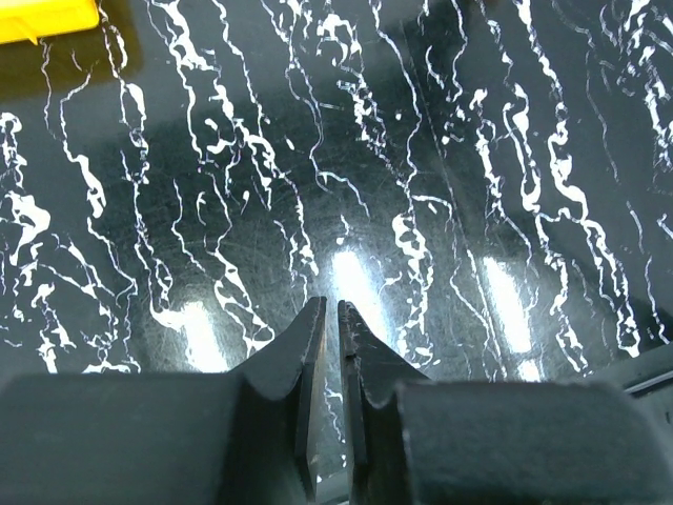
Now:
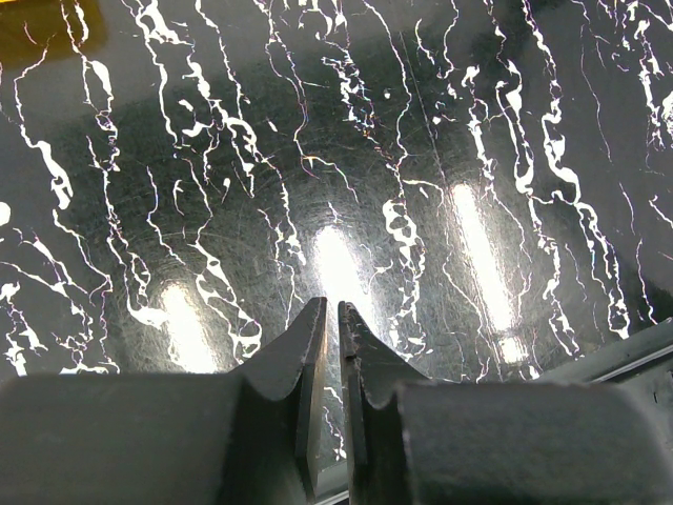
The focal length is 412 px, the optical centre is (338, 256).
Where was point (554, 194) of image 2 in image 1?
[561, 212]
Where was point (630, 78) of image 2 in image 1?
[635, 102]
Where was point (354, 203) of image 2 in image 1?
[366, 217]
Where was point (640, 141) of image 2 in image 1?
[647, 162]
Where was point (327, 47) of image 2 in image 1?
[342, 73]
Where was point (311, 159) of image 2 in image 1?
[325, 175]
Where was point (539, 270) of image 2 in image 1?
[547, 286]
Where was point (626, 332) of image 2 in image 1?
[636, 350]
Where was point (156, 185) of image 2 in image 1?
[181, 197]
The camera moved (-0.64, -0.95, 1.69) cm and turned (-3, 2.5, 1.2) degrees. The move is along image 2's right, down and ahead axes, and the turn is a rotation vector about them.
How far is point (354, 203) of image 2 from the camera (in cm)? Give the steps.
Match in image 1: (366, 217)
Lens distortion: small
With the camera's turn undone = (366, 217) rotated by (3, -2.5, -1.2) degrees = (347, 195)
Parallax in y = 195 - 203 = -8 px, too small to triangulate
Depth ≈ 34.9 cm
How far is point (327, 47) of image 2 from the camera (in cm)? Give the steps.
Match in image 1: (342, 73)
Lens distortion: small
With the camera's turn undone = (342, 73) rotated by (3, -2.5, -1.2) degrees = (320, 47)
Parallax in x = 320 - 327 = -7 px, too small to triangulate
Depth ≈ 34.1 cm
